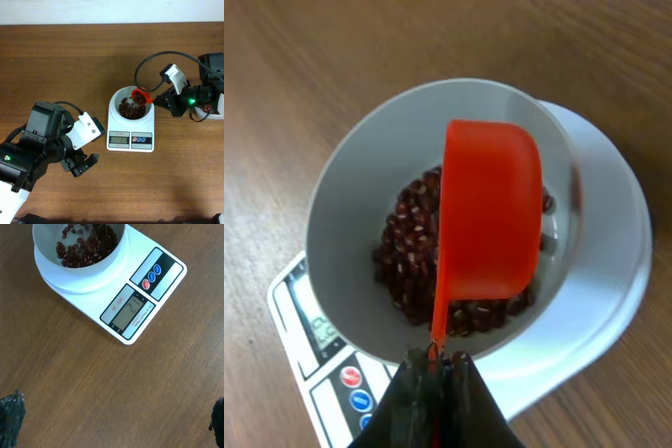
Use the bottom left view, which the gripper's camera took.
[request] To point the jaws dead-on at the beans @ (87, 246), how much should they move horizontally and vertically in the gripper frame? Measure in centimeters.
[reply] left: 4.8, up: 6.1
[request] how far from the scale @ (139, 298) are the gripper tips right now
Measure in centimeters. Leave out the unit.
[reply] 22.7
